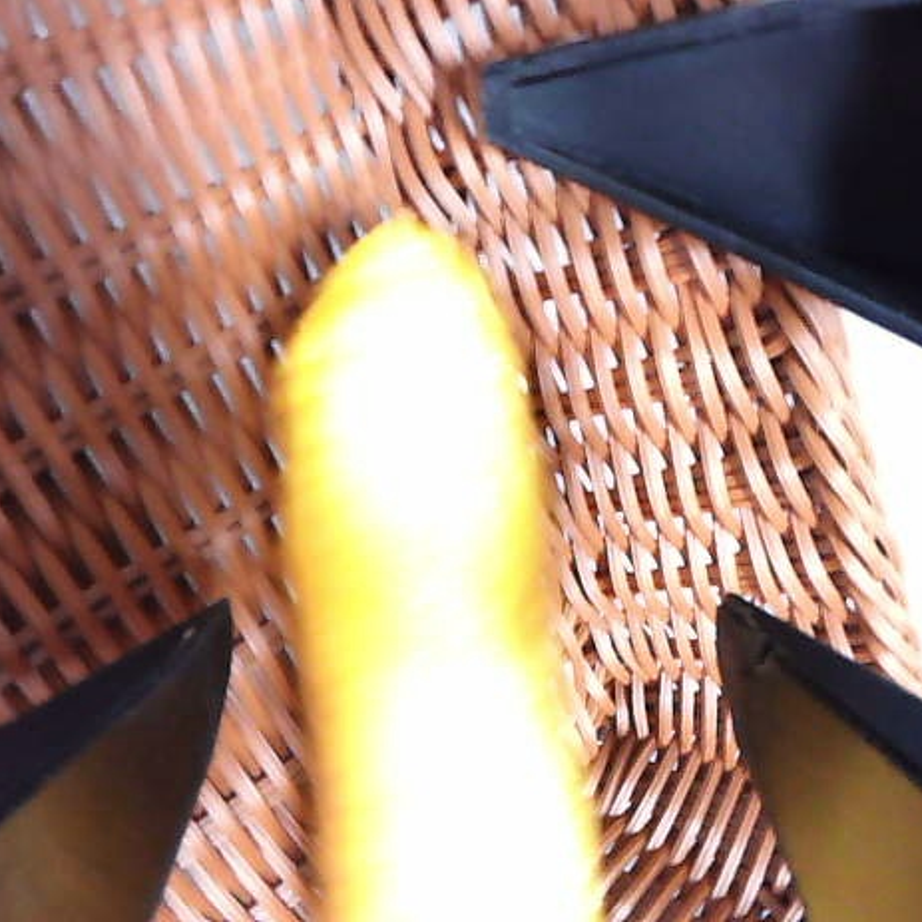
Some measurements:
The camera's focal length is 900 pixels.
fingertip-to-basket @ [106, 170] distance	3 inches
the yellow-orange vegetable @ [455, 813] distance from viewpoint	5 inches
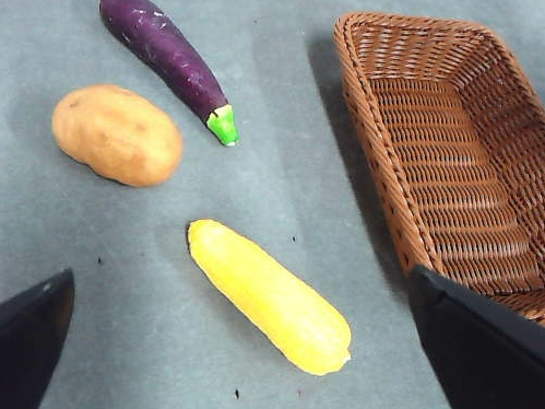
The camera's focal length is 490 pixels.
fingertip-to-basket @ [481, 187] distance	16 inches
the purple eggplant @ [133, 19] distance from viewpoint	16 inches
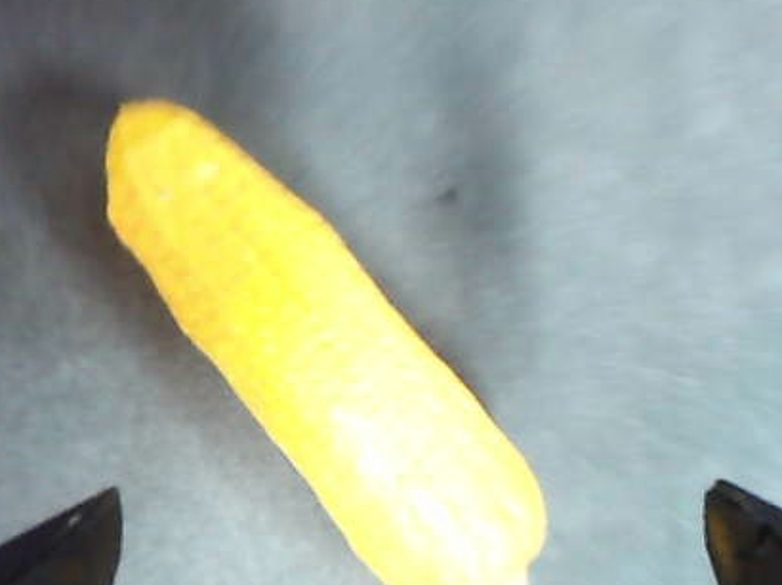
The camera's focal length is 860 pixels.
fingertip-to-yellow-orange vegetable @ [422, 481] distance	2 inches
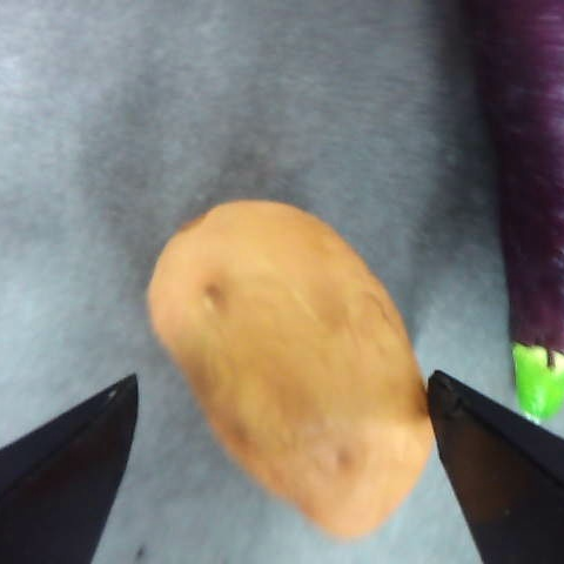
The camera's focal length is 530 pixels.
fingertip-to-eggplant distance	4 inches
